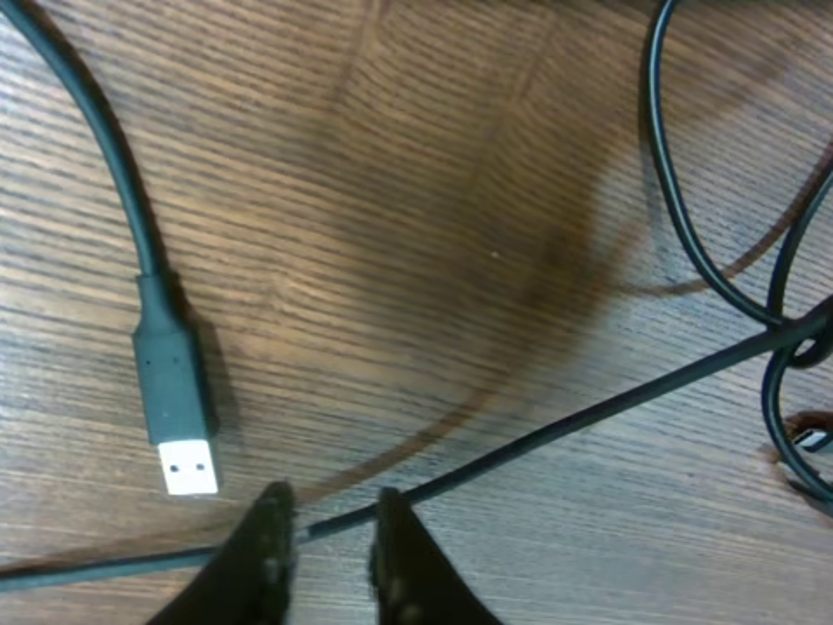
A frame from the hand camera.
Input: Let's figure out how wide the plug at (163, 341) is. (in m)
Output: 0.014
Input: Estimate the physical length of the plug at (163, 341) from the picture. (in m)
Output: 0.049
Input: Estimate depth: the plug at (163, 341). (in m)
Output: 0.117
